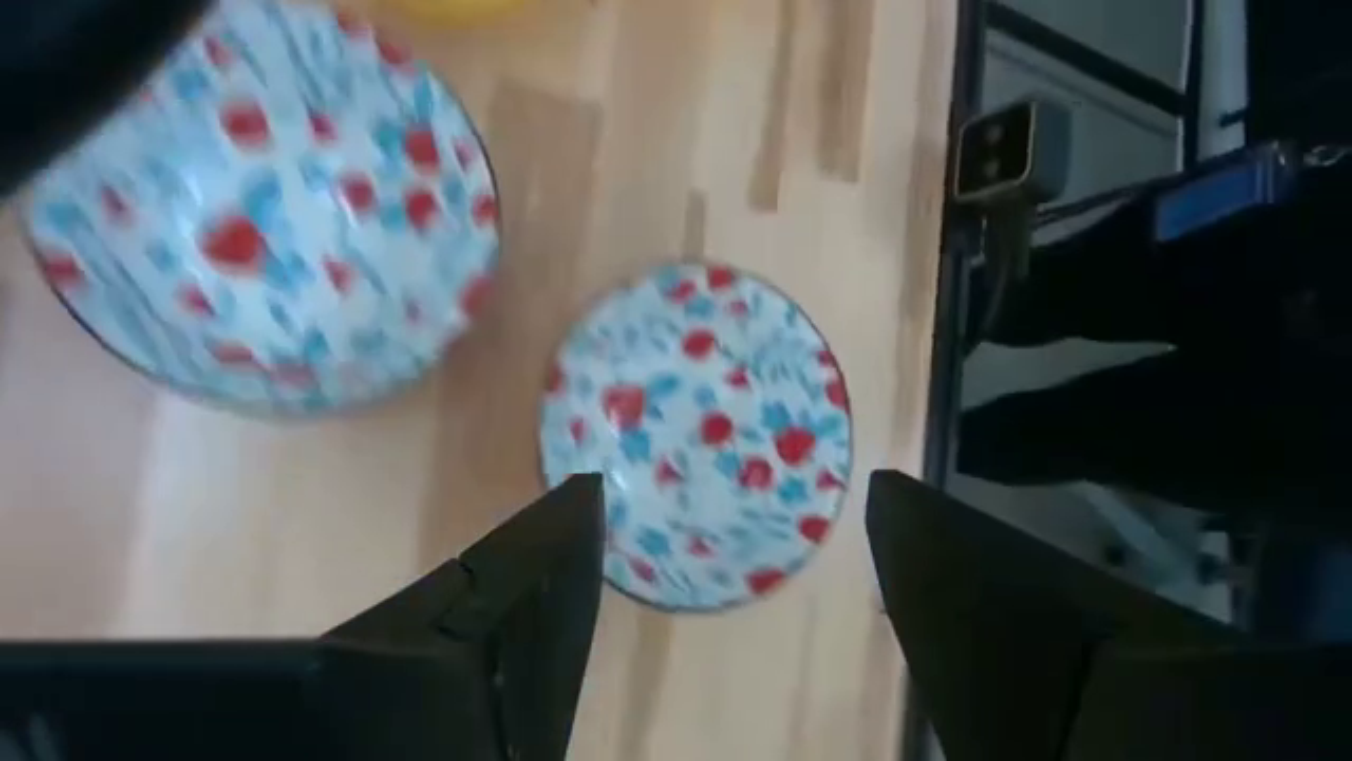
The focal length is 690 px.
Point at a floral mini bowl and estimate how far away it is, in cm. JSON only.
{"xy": [265, 218], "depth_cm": 23.2}
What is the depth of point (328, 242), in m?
0.239
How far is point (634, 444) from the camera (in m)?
0.277
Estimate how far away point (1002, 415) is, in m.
1.025
